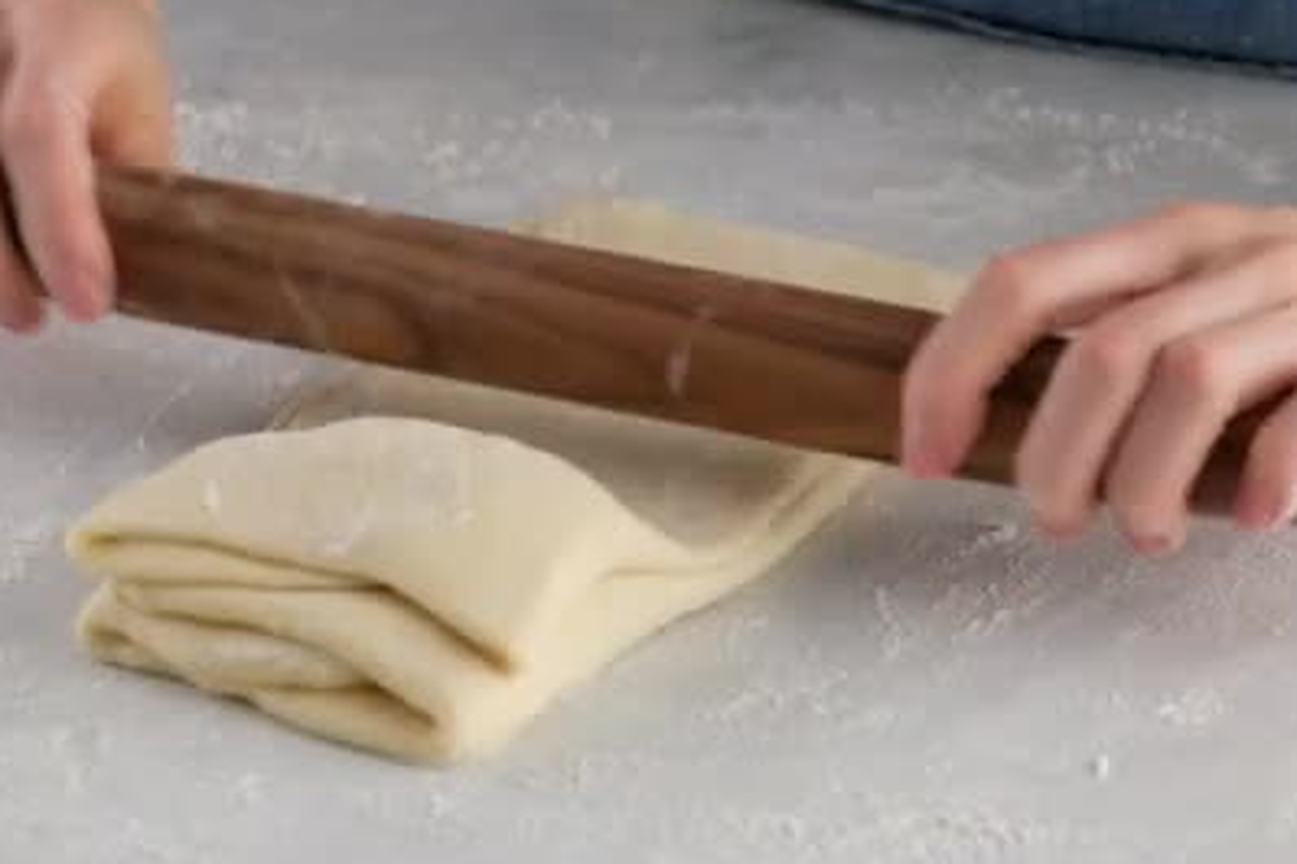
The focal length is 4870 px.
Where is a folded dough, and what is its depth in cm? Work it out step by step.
Position in the image: (461, 529)
Edges: (96, 653), (949, 295)
Span in pixels = sqrt((949 - 96)**2 + (653 - 295)**2) = 925 px
Actual span ~ 21.5 cm
Distance from the camera = focal length * actual span / span in pixels = 4870 * 21.5 / 925 = 113.2 cm
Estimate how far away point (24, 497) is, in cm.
121.6
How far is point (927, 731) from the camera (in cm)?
112.1
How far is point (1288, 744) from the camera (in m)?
1.12
